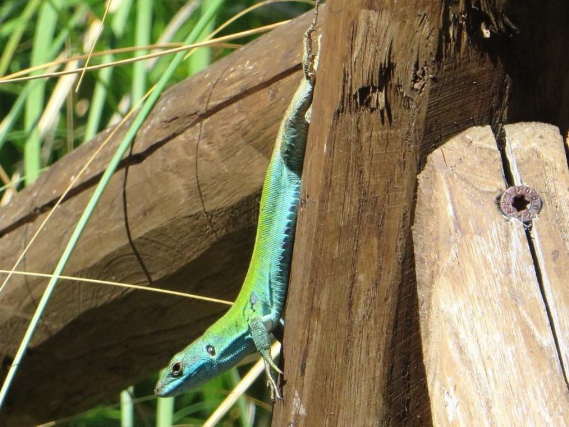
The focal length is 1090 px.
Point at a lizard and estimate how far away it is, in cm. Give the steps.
Position in the image: (262, 264)
Endpoints: (194, 387), (316, 11)
Size in the image = √((316 − 194)² + (387 − 11)²) = 395 px
Physical size ≈ 9.5 cm
Distance = focal length × physical size ÷ size in the image = 1090 × 9.5 ÷ 395 = 26.2 cm
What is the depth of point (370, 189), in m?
0.217
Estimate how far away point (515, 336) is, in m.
0.196
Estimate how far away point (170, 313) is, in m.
0.299
